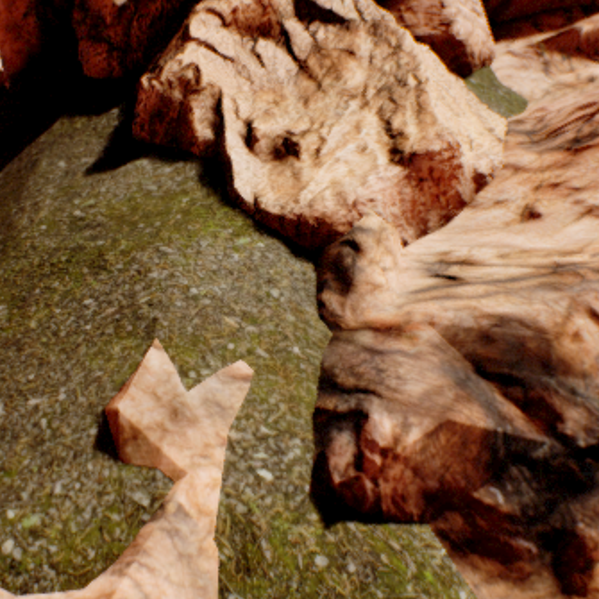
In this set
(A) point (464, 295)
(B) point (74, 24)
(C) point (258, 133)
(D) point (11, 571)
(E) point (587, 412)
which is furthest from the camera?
(B) point (74, 24)

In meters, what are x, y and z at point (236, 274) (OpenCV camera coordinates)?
(-0.52, -0.21, 4.51)

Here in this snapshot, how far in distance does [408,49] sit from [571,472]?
514 centimetres

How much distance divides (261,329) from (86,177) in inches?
117

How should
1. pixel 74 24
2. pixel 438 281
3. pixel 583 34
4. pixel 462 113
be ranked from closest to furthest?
pixel 438 281 < pixel 462 113 < pixel 74 24 < pixel 583 34

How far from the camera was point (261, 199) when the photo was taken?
506 centimetres

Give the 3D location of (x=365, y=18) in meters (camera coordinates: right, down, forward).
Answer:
(0.82, -3.68, 7.51)

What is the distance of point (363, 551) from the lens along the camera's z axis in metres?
3.21

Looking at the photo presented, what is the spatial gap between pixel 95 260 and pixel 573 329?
364 cm

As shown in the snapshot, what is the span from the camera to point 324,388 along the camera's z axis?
385 centimetres

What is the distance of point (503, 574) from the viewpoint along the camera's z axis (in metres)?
3.58

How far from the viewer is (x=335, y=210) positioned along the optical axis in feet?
16.2

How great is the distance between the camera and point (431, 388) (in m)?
3.73

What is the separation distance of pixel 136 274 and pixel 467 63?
566 cm

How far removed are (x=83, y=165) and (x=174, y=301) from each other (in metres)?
2.70

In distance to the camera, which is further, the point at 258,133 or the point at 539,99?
the point at 539,99

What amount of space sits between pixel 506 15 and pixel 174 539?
9.33 metres

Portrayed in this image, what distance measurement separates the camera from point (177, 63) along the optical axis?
5924 millimetres

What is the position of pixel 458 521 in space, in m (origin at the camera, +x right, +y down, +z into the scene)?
(0.94, 1.34, 3.69)

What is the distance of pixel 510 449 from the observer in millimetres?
3813

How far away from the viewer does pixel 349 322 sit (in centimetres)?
447

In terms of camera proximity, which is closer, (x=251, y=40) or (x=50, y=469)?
(x=50, y=469)

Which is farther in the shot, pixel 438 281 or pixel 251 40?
pixel 251 40
